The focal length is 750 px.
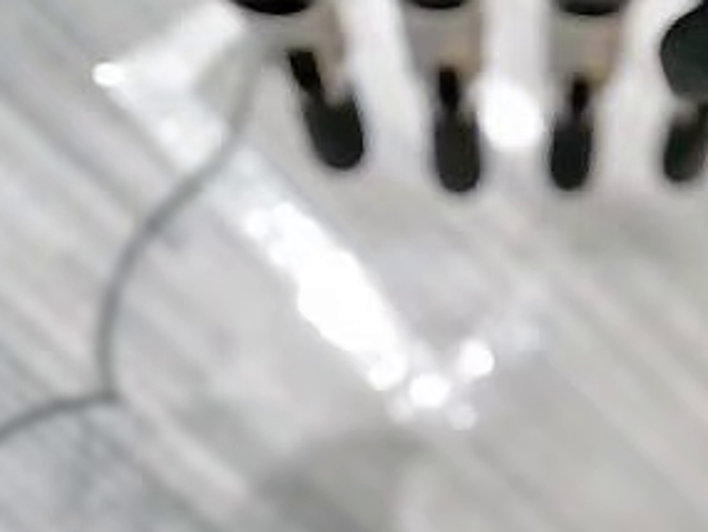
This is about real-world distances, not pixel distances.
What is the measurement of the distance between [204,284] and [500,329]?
0.830ft

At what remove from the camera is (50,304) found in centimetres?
57.0

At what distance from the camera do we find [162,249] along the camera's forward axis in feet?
1.991

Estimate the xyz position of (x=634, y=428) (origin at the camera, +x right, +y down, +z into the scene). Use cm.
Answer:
(26.2, 15.1, 66.2)

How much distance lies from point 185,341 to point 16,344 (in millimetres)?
106

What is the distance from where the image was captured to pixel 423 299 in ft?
2.141

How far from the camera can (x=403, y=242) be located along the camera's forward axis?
66.8 centimetres

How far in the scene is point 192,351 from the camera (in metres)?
0.584

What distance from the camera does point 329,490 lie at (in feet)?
1.871

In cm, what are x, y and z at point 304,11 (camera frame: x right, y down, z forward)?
(-0.8, -4.4, 13.9)

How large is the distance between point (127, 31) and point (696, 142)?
587 mm

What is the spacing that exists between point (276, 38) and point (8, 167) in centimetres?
50.2

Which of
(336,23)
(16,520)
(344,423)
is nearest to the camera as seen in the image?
(336,23)

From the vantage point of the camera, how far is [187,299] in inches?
23.52

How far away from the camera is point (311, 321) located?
0.618m

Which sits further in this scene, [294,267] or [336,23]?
[294,267]

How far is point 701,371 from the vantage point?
71.0cm

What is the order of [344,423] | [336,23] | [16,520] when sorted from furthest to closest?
[344,423], [16,520], [336,23]

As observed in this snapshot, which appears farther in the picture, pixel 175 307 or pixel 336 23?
pixel 175 307

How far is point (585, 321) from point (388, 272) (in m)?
0.199

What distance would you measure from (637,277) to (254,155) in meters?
0.387

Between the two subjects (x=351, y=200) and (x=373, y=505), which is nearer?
(x=373, y=505)

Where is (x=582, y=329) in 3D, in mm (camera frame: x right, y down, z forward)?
(218, 59, 688)
